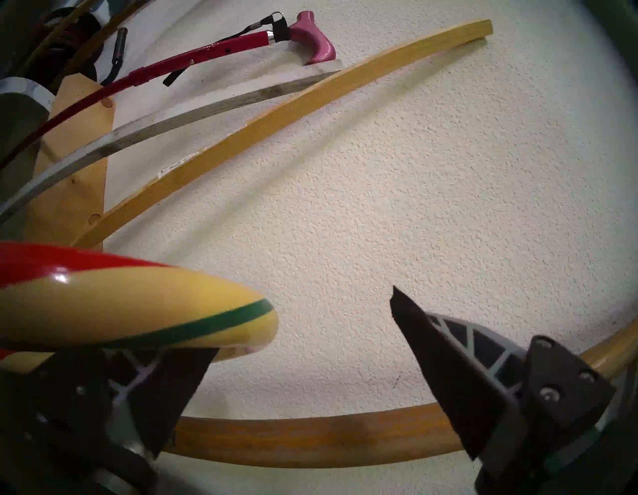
Along the camera's viewing axis, the spot at pixel <352, 157> is 25.6 cm out.
Measured in 3D, the distance from the spot at pixel <399, 469> to the spot at pixel <314, 306> is 18.3 cm.
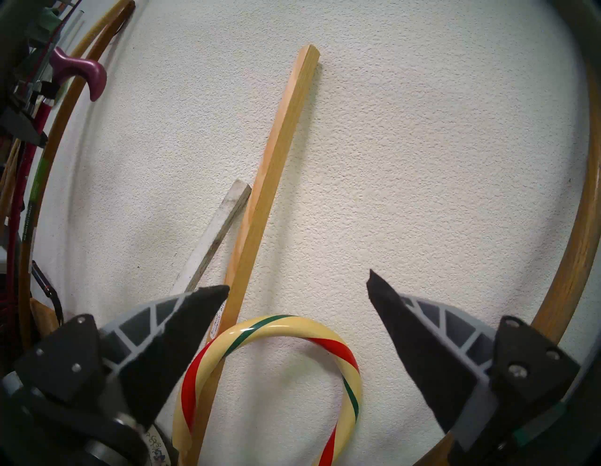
Along the camera's viewing axis, the spot at pixel <479, 40> is 21.0 cm out.
Measured in 3D, the distance from the spot at pixel <311, 286> to the spot at pixel <479, 40> is 37.1 cm.
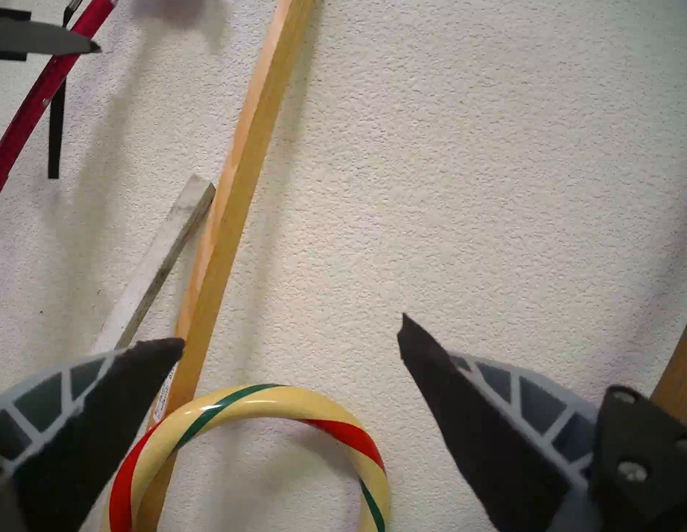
Along the camera's viewing axis, the spot at pixel <382, 418> is 27.0 cm out.
Measured in 3D, the distance from the spot at pixel <70, 438> to the spot at pixel <447, 249> is 24.1 cm.
